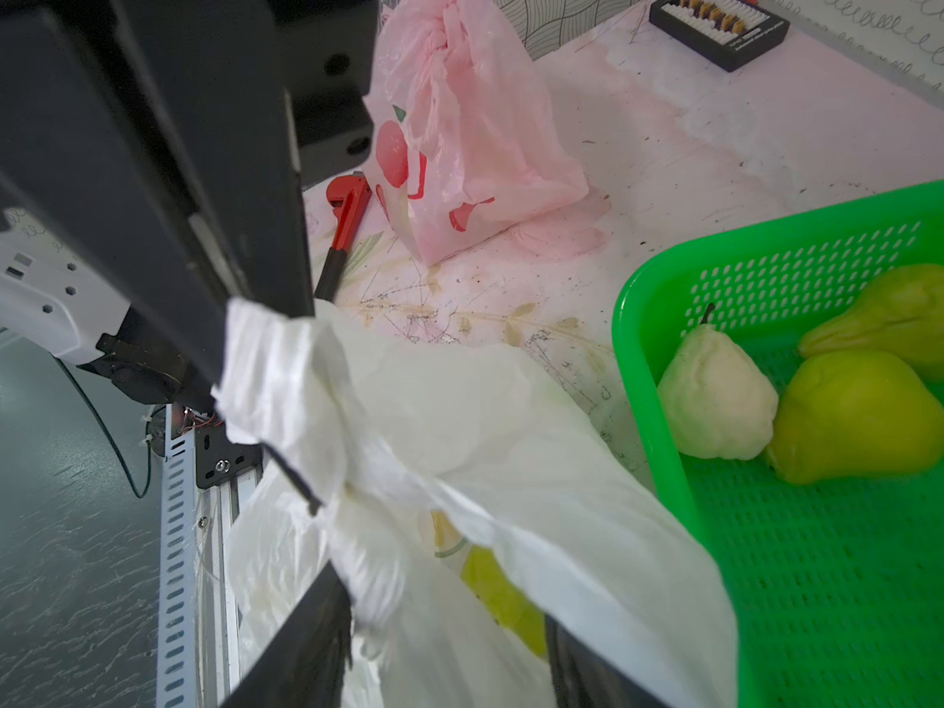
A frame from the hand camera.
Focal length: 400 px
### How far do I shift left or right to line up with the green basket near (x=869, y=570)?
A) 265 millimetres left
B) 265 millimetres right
B

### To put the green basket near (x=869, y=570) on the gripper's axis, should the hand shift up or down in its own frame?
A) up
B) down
B

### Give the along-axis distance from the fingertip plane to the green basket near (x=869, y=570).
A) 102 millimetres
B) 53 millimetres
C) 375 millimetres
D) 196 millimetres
A

